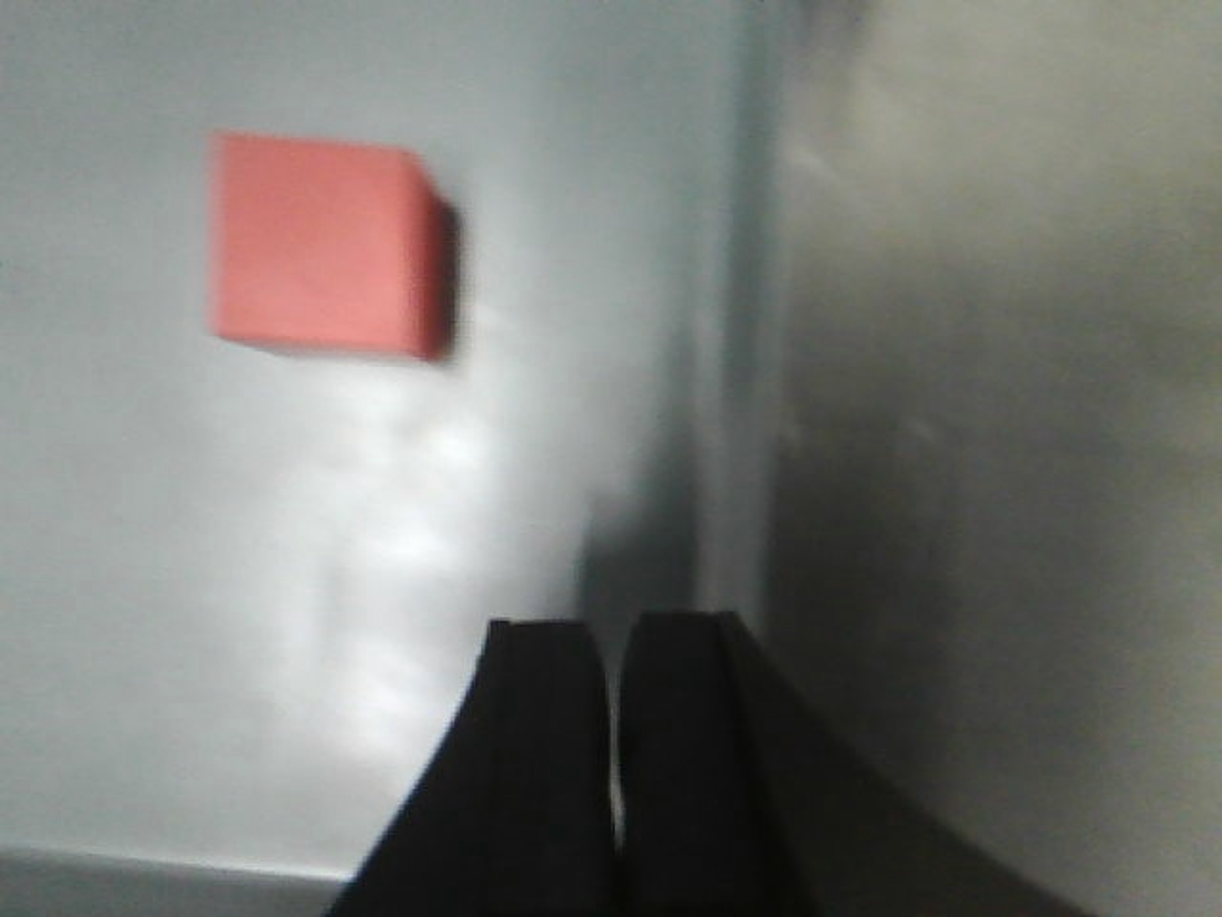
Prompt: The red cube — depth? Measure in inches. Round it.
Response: 6 in

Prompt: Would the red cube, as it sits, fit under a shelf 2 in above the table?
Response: Yes

